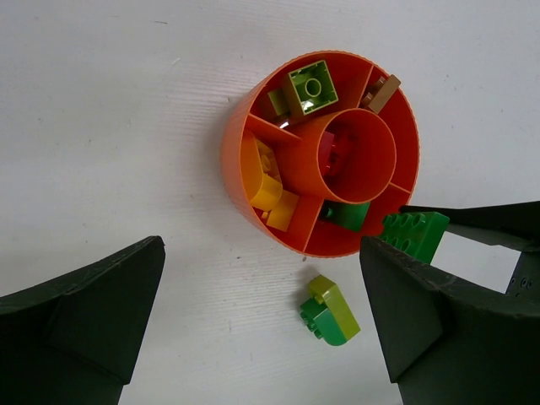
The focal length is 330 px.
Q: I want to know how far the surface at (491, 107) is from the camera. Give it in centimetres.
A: 41
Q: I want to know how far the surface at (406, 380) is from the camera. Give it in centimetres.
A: 10
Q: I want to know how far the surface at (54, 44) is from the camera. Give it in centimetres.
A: 25
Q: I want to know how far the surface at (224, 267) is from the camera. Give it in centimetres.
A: 32
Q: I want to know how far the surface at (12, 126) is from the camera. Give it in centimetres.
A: 25
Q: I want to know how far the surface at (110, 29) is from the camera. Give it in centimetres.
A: 26
